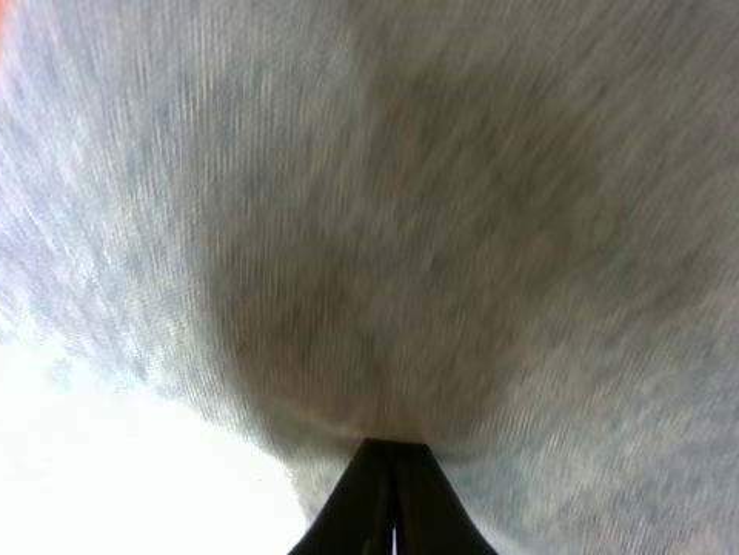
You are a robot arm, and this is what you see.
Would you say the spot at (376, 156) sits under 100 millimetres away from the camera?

Yep

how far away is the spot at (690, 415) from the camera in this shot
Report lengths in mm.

Roughly 77 millimetres

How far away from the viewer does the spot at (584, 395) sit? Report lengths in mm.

Roughly 77 millimetres

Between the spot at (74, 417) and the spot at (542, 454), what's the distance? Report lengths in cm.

Roughly 9.0 centimetres

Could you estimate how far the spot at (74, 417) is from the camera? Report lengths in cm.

Roughly 10.2 centimetres

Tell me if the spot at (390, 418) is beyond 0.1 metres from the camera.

Nope

